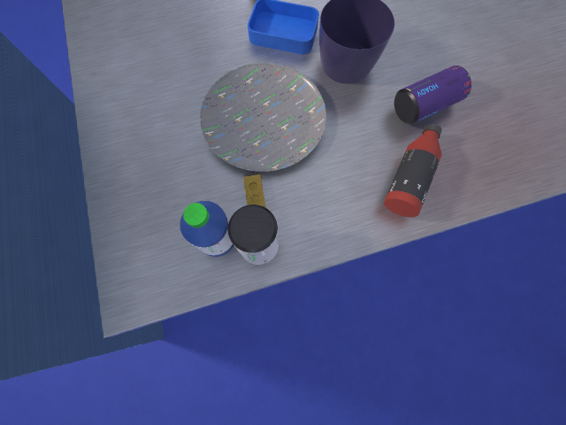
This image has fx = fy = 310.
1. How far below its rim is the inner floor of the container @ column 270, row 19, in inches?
1.1
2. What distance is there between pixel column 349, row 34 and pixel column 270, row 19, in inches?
6.9
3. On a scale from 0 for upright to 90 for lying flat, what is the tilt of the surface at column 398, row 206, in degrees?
0
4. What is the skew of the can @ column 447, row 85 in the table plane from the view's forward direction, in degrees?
63
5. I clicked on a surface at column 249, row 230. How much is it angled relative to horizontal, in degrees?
0
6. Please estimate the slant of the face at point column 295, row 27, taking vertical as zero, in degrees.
90
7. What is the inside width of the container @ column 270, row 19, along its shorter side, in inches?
3.5
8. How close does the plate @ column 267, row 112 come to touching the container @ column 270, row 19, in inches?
2.0
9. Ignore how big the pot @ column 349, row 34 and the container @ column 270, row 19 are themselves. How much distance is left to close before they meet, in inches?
0.8
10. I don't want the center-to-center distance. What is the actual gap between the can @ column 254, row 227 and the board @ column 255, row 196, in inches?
1.1
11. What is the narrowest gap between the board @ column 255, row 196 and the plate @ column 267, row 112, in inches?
0.2
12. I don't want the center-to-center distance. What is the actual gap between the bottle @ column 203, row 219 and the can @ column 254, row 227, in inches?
0.3
